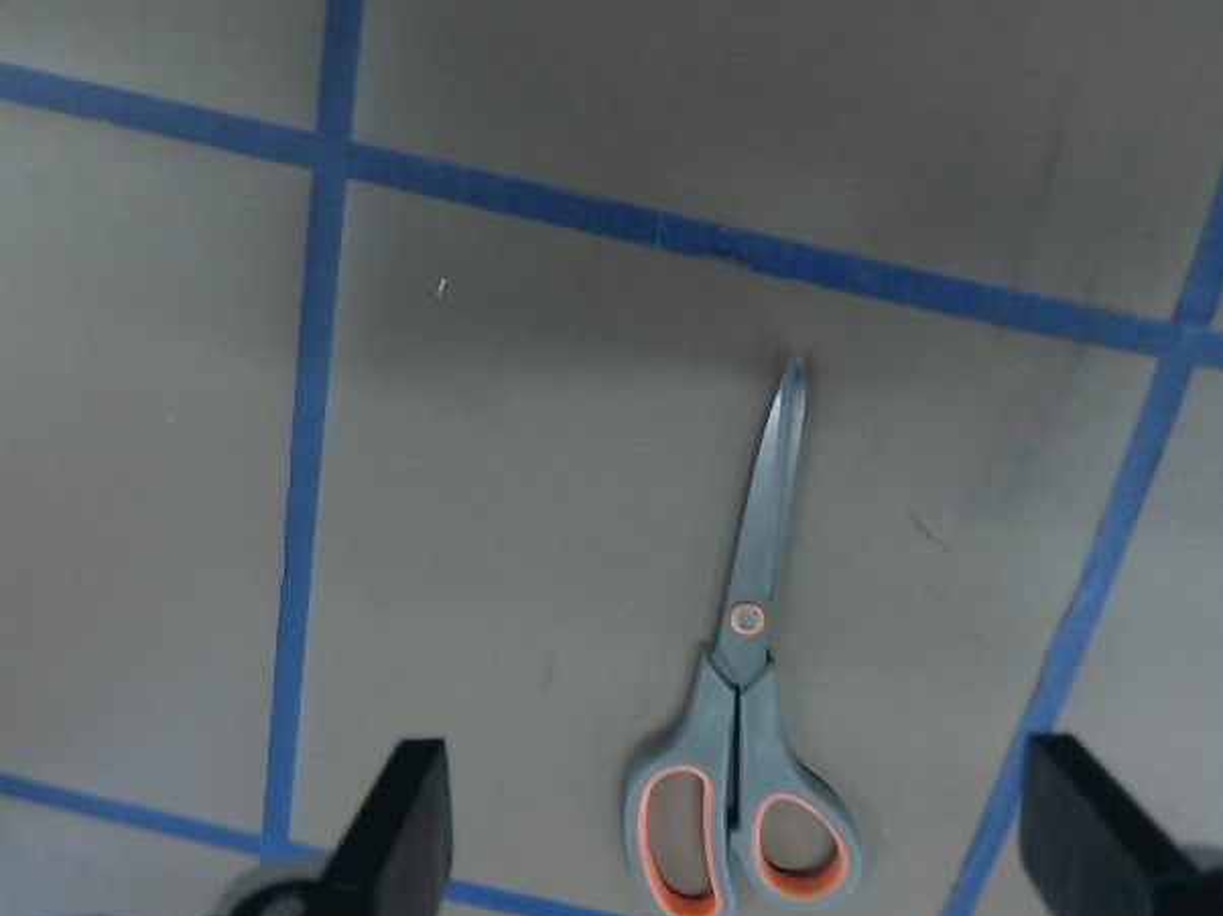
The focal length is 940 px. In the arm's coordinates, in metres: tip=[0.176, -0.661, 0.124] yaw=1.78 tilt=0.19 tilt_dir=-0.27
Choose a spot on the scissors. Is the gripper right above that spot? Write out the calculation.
Scissors: at (728, 740)
Spot straight below the gripper: (734, 564)
Error right in the image ≈ -0.001 m
Error up in the image ≈ -0.060 m
Image right, in the arm's axes = (cos(yaw), sin(yaw)) = (cos(1.78), sin(1.78)) = (-0.208, 0.978)
Image up, in the arm's axes = (-sin(yaw), cos(yaw)) = (-0.978, -0.208)
Move = error right × image right + error up × image up = -0.001 × (-0.208, 0.978) + (-0.060) × (-0.978, -0.208) = (0.059, 0.012) m
Goal = tip + move = (0.176, -0.661) + (0.059, 0.012) = (0.235, -0.649) m
Length of the move = √(0.059² + 0.012²) = 0.060 m
Lined up (within 0.02 m)? 0.060 ≥ 0.02, so no
